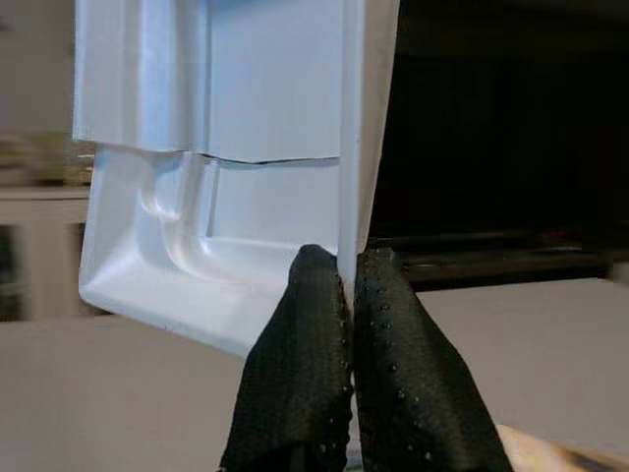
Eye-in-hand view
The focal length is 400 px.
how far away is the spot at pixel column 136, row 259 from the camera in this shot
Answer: 15.8 cm
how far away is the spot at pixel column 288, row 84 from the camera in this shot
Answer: 14.6 cm
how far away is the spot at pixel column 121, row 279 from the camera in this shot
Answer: 15.0 cm
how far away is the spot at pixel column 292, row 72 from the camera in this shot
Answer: 14.4 cm
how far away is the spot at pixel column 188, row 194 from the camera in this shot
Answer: 16.2 cm
